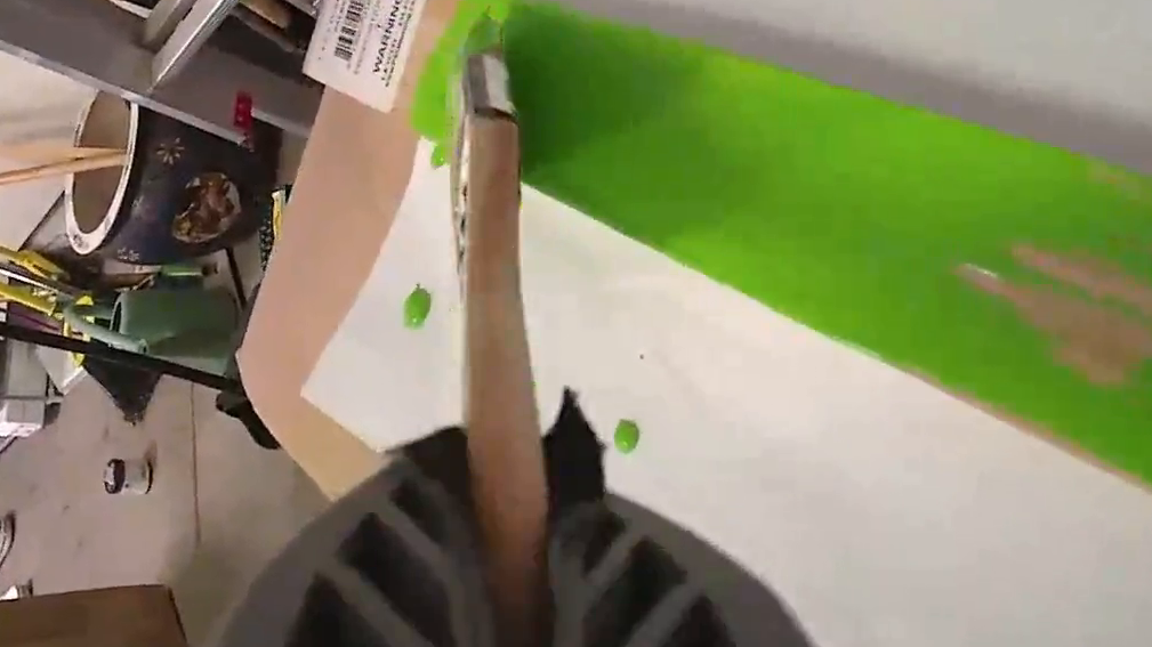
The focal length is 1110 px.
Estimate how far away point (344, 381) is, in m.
0.290
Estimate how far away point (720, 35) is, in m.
0.227
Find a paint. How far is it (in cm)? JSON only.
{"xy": [1117, 308], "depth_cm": 13.9}
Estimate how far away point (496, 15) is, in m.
0.256
